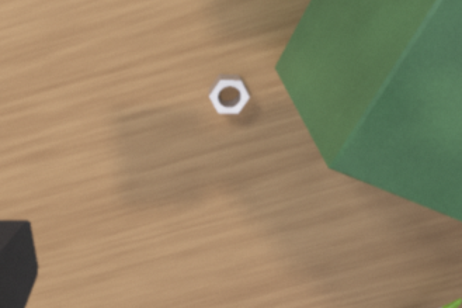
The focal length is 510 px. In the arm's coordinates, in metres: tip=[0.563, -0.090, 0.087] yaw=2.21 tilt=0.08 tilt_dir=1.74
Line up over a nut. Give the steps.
Nut: pixel (233, 103)
Spot straight below the gripper: (218, 67)
Offset right in the picture ~ 0.005 m
Offset up in the picture ~ -0.013 m
Picture right, in the arm's axes = (cos(yaw), sin(yaw)) = (cos(2.21), sin(2.21)) = (-0.597, 0.803)
Picture up, in the arm's axes = (-sin(yaw), cos(yaw)) = (-0.803, -0.597)
Move = offset right * picture right + offset up * picture up = 0.005 * (-0.597, 0.803) + (-0.013) * (-0.803, -0.597) = (0.007, 0.012) m
New position = tip + move = (0.563, -0.090) + (0.007, 0.012) = (0.570, -0.078) m
Distance to move = sqrt(0.007**2 + 0.012**2) = 0.014 m
Lined up already (within 0.02 m)? 0.014 < 0.02, so yes
